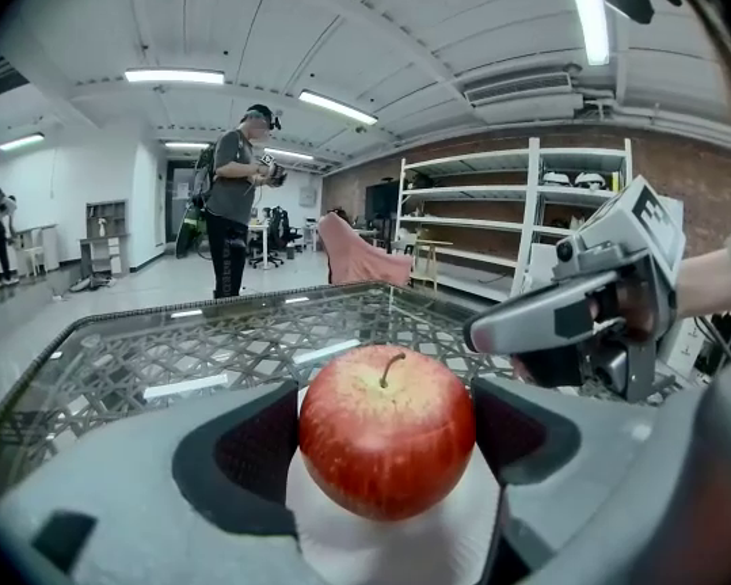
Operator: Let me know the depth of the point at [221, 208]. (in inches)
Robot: Approx. 46.2 inches.
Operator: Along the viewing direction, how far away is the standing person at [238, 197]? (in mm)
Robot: Approx. 1221 millimeters.
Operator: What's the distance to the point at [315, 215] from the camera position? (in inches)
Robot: Approx. 222.5 inches.
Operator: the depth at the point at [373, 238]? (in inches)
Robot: Approx. 183.1 inches.
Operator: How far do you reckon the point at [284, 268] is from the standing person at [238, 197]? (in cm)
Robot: Approx. 253.0 centimeters.
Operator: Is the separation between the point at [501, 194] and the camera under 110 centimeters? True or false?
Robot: False.
